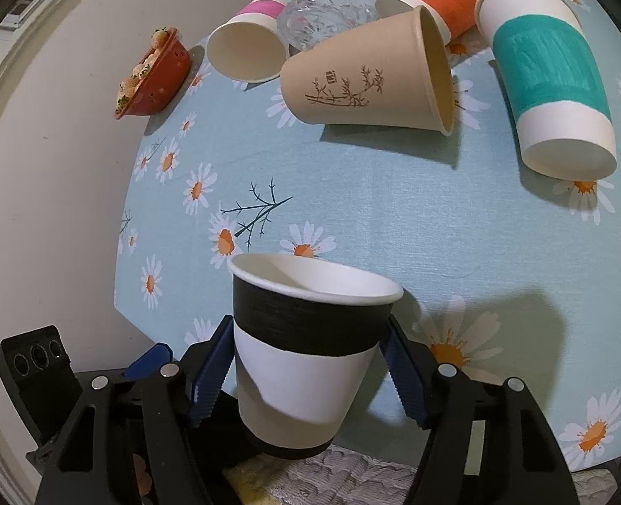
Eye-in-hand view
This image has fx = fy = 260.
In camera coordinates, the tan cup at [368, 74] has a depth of 9.1 cm.
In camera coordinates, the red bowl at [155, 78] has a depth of 26.0 cm.
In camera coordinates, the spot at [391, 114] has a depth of 10.5 cm.
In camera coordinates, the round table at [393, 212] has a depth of 13.5 cm.
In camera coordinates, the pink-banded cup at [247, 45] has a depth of 16.0 cm.
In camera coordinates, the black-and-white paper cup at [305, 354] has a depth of 8.0 cm.
